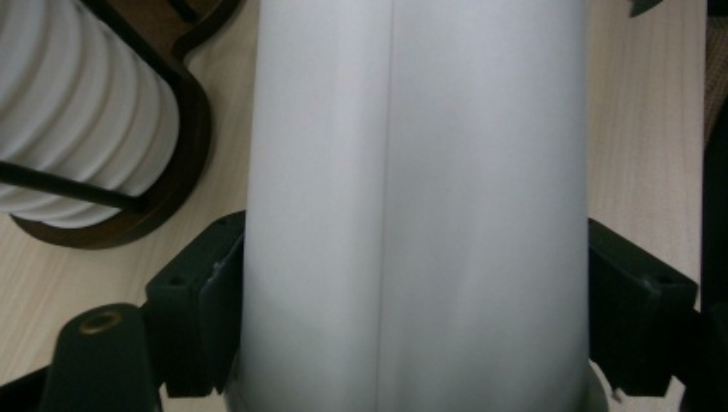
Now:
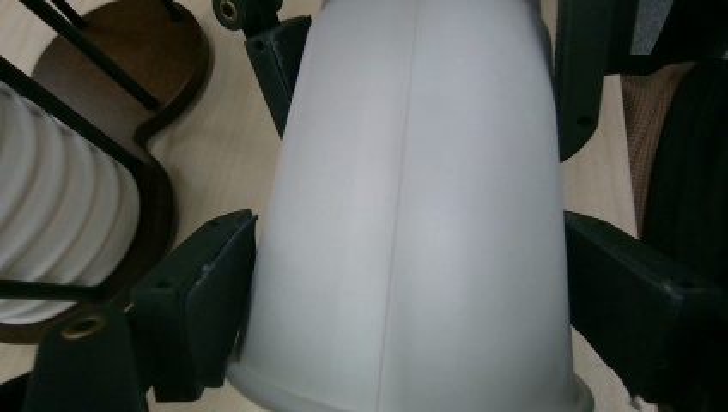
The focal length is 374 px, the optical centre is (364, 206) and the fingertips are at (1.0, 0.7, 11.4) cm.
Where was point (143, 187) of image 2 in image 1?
[182, 103]
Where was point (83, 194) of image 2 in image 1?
[126, 100]
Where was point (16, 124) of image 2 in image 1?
[61, 14]
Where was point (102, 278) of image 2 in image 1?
[143, 189]
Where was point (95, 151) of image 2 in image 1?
[136, 59]
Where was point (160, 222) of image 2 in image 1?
[200, 137]
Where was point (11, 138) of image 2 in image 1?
[56, 29]
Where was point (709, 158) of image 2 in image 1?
out of view
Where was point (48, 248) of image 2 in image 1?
[95, 151]
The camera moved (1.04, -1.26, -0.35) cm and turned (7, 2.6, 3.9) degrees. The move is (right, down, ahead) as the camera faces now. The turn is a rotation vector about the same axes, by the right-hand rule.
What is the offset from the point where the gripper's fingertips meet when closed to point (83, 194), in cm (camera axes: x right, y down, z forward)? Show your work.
In image 1: (126, 100)
Lens distortion: small
Corrected for the turn = (126, 100) rotated by (-7, -2.6, -3.9) degrees = (102, 162)
Shift in y = 162 − 194 = -32 px
Pixels from centre = 162 − 206 = -44 px
Depth = (focal length × move down − pixels from centre × move ahead) ÷ shift = (374 × (-1.26) − (-44) × (-0.35)) ÷ (-32) = (-471.24 − 15.4) ÷ (-32) = -486.64 ÷ (-32) = 15.2 cm
Right of the camera ≈ -11.6 cm
Down from the camera ≈ -0.5 cm
From the fingertips = (right, down, depth) − fingertips = (-11.6, -0.5, 15.2) − (1.0, 0.7, 11.4) = (-12.6, -1.2, 3.8) cm
Between the fingers? no
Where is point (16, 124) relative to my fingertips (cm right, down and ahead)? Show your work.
In image 1: (61, 14)
Lens distortion: small
Corrected for the turn = (61, 14) rotated by (-7, -2.6, -3.9) degrees = (37, 83)
Shift in y = 83 − 124 = -41 px
Pixels from centre = 83 − 206 = -123 px
Depth = (focal length × move down − pixels from centre × move ahead) ÷ shift = (374 × (-1.26) − (-123) × (-0.35)) ÷ (-41) = (-471.24 − 43.05) ÷ (-41) = -514.29 ÷ (-41) = 12.5 cm
Right of the camera ≈ -11.8 cm
Down from the camera ≈ -2.8 cm
From the fingertips = (right, down, depth) − fingertips = (-11.8, -2.8, 12.5) − (1.0, 0.7, 11.4) = (-12.8, -3.5, 1.1) cm
Between the fingers? no
